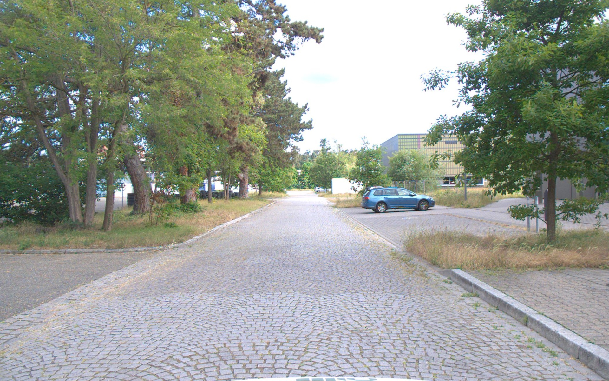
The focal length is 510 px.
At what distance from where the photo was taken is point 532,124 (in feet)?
32.0

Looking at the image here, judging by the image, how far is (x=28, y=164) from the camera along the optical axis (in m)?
18.5

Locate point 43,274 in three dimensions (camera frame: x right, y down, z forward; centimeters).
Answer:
(-506, 157, 976)

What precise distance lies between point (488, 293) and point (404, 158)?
2898 inches

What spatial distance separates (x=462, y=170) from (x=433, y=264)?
9.04 feet

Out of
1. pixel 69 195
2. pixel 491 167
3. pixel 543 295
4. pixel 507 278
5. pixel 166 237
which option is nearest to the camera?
pixel 543 295

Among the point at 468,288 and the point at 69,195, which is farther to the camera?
the point at 69,195

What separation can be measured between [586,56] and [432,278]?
16.3ft

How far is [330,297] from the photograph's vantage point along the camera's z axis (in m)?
7.02

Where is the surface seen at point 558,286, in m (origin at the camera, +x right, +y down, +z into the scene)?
(3.41, 1.30, 7.01)

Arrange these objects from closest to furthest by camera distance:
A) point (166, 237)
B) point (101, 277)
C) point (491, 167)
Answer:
point (101, 277) < point (491, 167) < point (166, 237)

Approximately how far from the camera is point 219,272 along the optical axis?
9.31 m

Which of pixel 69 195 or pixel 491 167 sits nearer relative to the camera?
pixel 491 167

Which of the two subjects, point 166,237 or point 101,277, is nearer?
point 101,277

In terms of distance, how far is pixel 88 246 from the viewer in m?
13.5

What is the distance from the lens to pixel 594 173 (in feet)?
31.8

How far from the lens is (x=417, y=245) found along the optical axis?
12.6 metres

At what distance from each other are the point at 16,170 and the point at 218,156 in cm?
2369

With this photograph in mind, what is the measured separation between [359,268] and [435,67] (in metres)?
4.63

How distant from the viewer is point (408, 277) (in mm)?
8719

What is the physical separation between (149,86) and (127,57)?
1.65 meters

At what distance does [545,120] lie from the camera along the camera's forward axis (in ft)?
29.5

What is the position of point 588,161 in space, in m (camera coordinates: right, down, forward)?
(5.39, -0.47, 9.89)
